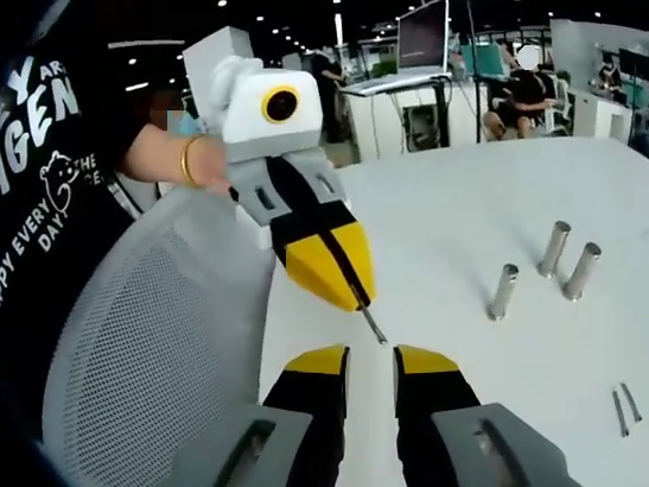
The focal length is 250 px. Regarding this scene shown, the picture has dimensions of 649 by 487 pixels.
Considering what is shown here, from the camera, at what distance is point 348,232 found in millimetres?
144

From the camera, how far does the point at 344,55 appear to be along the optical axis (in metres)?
3.541

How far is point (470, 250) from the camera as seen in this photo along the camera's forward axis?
261 mm

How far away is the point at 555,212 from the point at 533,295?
18.2 centimetres

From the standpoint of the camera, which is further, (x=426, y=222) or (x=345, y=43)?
(x=345, y=43)

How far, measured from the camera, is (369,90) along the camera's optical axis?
515 millimetres

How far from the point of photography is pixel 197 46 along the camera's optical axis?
2.757 m

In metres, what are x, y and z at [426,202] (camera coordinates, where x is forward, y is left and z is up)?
(0.362, -0.157, 0.063)

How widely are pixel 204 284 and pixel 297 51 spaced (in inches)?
190.08

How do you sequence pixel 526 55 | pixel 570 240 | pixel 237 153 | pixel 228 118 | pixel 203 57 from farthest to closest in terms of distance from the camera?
pixel 203 57 > pixel 526 55 > pixel 570 240 > pixel 237 153 > pixel 228 118

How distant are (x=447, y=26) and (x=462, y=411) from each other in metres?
0.731

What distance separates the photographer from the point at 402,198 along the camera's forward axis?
38.7 cm

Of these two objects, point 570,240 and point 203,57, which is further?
point 203,57

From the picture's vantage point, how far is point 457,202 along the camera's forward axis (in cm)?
34.1

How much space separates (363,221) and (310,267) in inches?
9.89

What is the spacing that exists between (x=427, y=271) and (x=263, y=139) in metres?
0.210

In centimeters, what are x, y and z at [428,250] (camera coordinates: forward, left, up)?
(28.3, -12.4, -0.8)

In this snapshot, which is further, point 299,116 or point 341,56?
point 341,56

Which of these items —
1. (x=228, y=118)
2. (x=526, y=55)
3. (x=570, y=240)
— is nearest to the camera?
(x=228, y=118)

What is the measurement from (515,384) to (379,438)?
11.6cm

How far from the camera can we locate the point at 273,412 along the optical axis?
0.062 meters

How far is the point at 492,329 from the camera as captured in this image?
179mm

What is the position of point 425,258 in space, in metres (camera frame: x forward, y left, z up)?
(0.274, -0.116, -0.018)
